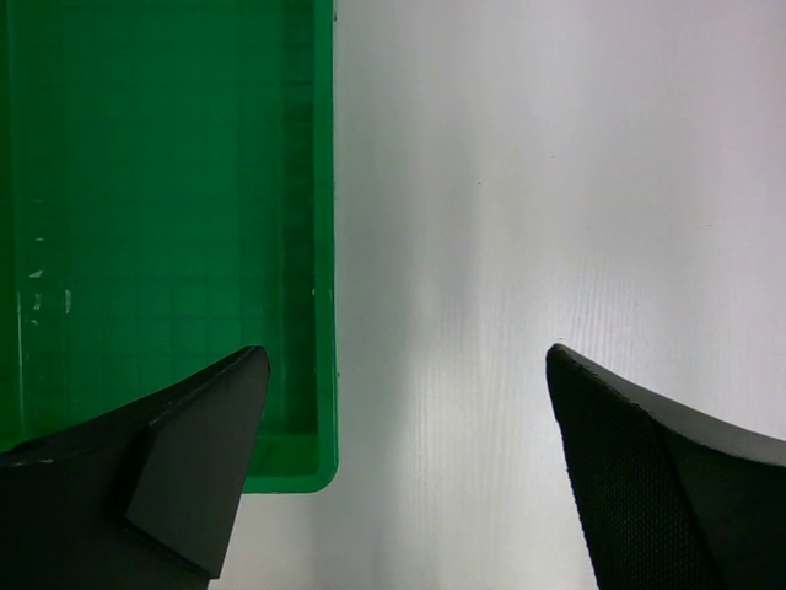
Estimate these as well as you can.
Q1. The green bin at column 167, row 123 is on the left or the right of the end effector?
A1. left

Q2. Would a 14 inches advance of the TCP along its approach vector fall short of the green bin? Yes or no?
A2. no

